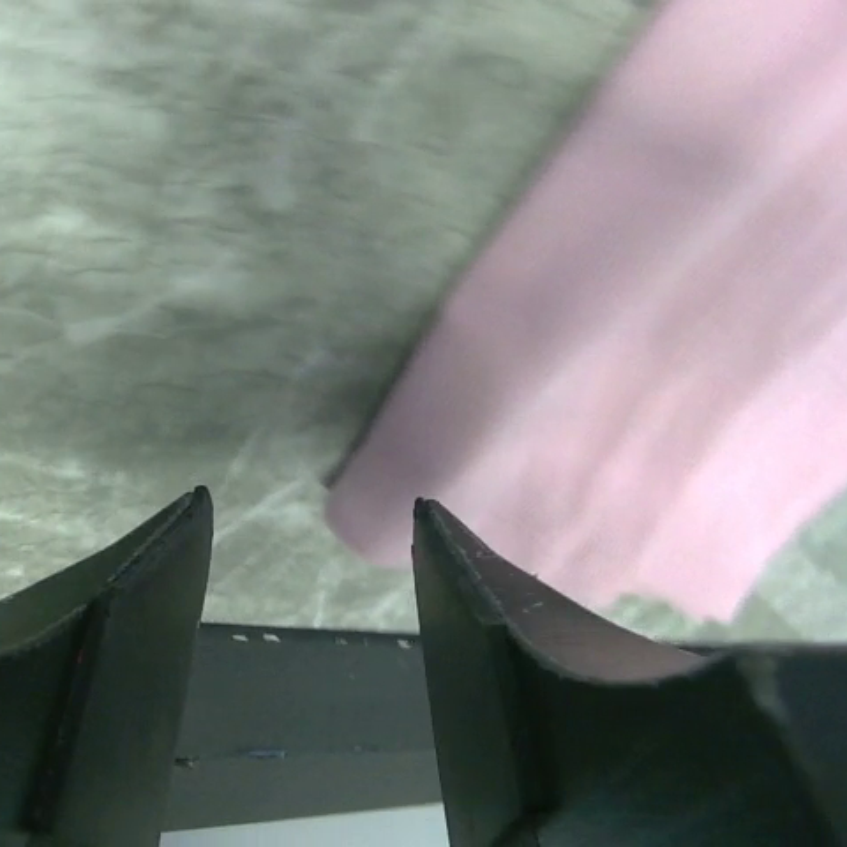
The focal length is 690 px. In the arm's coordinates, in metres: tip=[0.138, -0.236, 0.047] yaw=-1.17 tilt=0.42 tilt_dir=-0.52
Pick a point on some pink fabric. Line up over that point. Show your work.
Pink fabric: at (660, 371)
Where the gripper would land: (267, 414)
Error right in the image ≈ 0.121 m
Error up in the image ≈ -0.007 m (measured in the arm's xy plane; from this camera angle, the point appears above the landing spot)
Image right, in the arm's axes = (cos(yaw), sin(yaw)) = (cos(-1.17), sin(-1.17)) = (0.390, -0.921)
Image up, in the arm's axes = (-sin(yaw), cos(yaw)) = (0.921, 0.390)
Move = error right × image right + error up × image up = 0.121 × (0.390, -0.921) + (-0.007) × (0.921, 0.390) = (0.041, -0.114) m
Goal = tip + move = (0.138, -0.236) + (0.041, -0.114) = (0.179, -0.350) m
Distance to move = √(0.041² + (-0.114)²) = 0.121 m
Lined up to begin with (within 0.02 m)? 0.121 ≥ 0.02, so no
